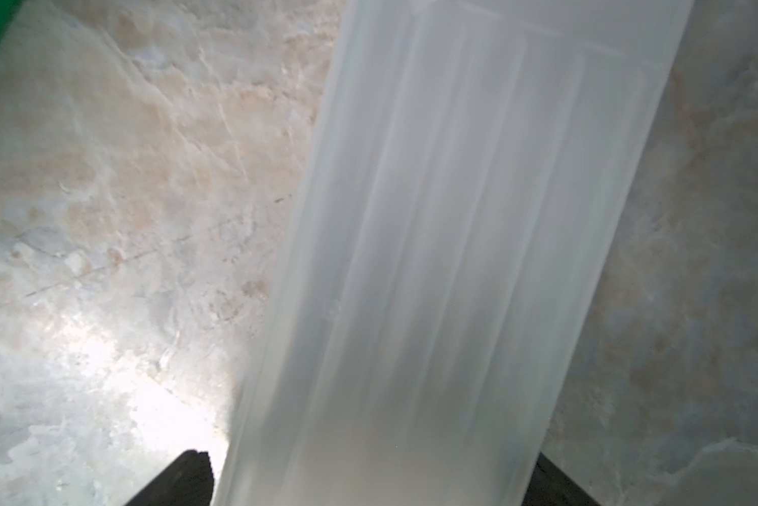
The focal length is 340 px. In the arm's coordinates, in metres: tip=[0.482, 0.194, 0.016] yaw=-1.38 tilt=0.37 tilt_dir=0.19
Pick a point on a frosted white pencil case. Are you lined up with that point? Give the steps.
Frosted white pencil case: at (465, 184)
Spot straight below the gripper: (350, 443)
Offset right in the image ≈ 0.033 m
Offset up in the image ≈ 0.075 m
Image right, in the arm's axes = (cos(yaw), sin(yaw)) = (cos(-1.38), sin(-1.38)) = (0.190, -0.982)
Image up, in the arm's axes = (-sin(yaw), cos(yaw)) = (0.982, 0.190)
Move = offset right · image right + offset up · image up = 0.033 · (0.190, -0.982) + 0.075 · (0.982, 0.190) = (0.080, -0.018) m
Goal = tip + move = (0.482, 0.194) + (0.080, -0.018) = (0.562, 0.176) m
Distance to move = √(0.080² + (-0.018)²) = 0.082 m
Lined up (within 0.02 m)? 0.082 ≥ 0.02, so no
